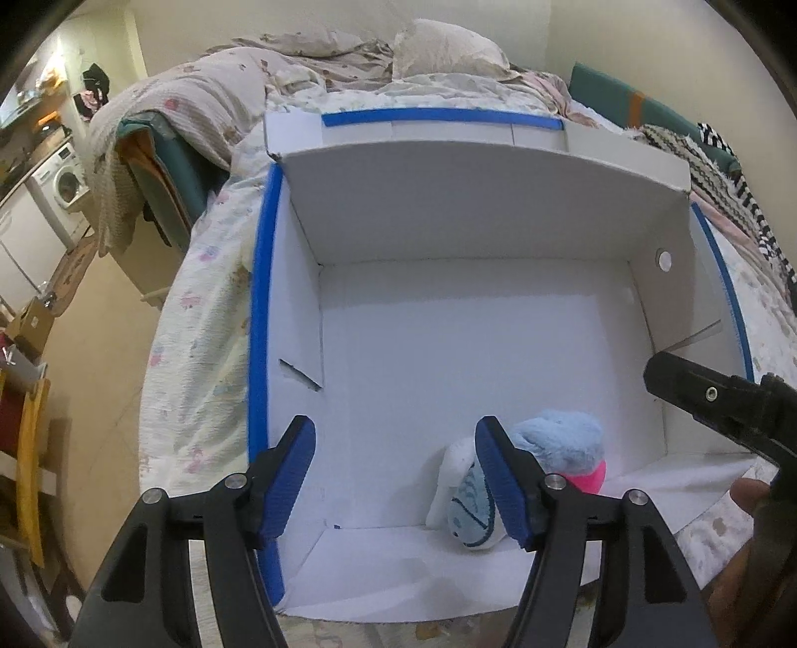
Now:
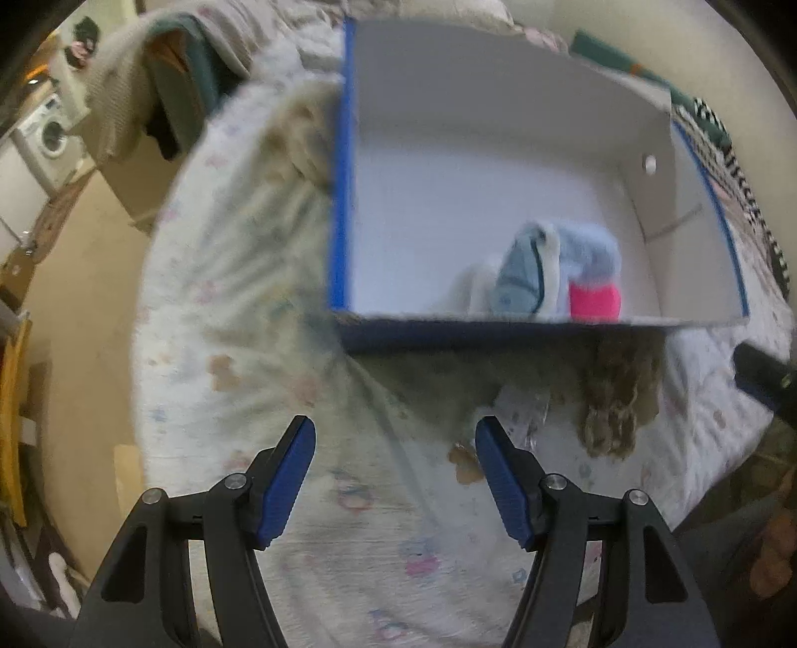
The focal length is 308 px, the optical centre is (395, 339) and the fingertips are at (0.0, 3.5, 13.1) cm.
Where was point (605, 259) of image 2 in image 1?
[583, 462]
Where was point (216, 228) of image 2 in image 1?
[196, 390]
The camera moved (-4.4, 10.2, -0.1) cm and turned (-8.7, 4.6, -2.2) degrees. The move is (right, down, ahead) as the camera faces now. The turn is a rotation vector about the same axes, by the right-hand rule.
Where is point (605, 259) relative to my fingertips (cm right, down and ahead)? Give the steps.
In image 1: (583, 462)
Lens distortion: too large to triangulate
Depth ≈ 16.0 cm
Right of the camera ≈ 13.6 cm
Down from the camera ≈ -5.2 cm
From the fingertips = (right, down, depth) - fingertips = (13.6, -5.2, 16.0) - (0.0, 3.5, 13.1) = (13.6, -8.7, 2.9) cm
Would closing now pinch that exact spot? no
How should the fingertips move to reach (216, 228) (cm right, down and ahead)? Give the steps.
In image 1: (196, 390)
Lens distortion: too large to triangulate
Depth ≈ 22.5 cm
Right of the camera ≈ -15.7 cm
Down from the camera ≈ -9.7 cm
From the fingertips = (right, down, depth) - fingertips = (-15.7, -9.7, 22.5) - (0.0, 3.5, 13.1) = (-15.7, -13.2, 9.4) cm
Would closing now pinch that exact spot? no
